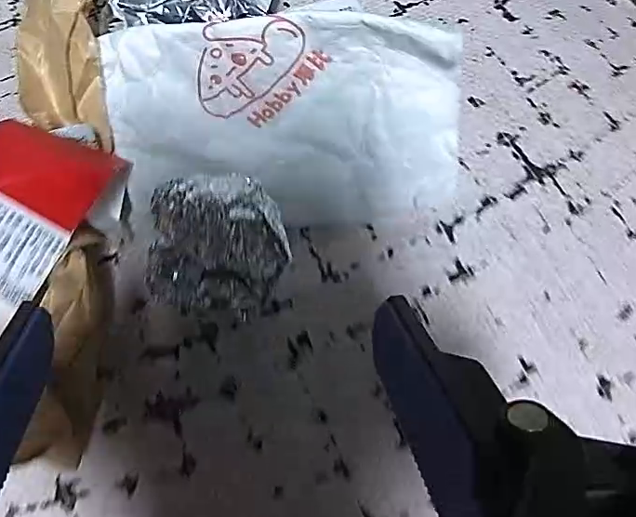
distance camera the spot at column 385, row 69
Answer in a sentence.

Seen from the camera, the spot at column 385, row 69 lies at a depth of 16.9 cm.

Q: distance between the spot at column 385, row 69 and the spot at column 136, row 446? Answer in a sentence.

The Euclidean distance from the spot at column 385, row 69 to the spot at column 136, row 446 measures 14.3 cm.

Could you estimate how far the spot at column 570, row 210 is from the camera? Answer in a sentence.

In this image, the depth of the spot at column 570, row 210 is roughly 19.8 cm.

